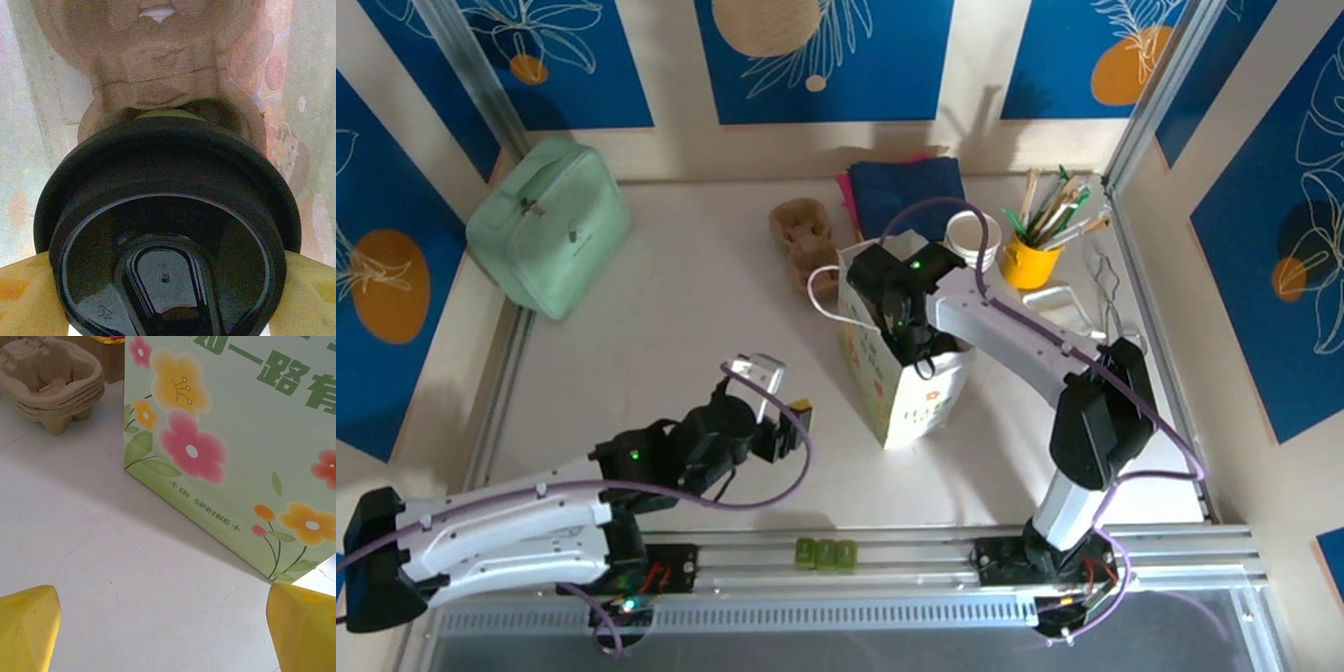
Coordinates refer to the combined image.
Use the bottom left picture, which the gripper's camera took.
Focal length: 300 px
- the pale green flowered paper bag at (256, 422) forward offset from the fingertips along the tool axis: 4.5 inches.
- the pale green flowered paper bag at (256, 422) offset above or below gripper aim (wrist camera): Up by 1.2 inches.
- side offset from the fingertips to the pale green flowered paper bag at (256, 422): Right by 2.3 inches.
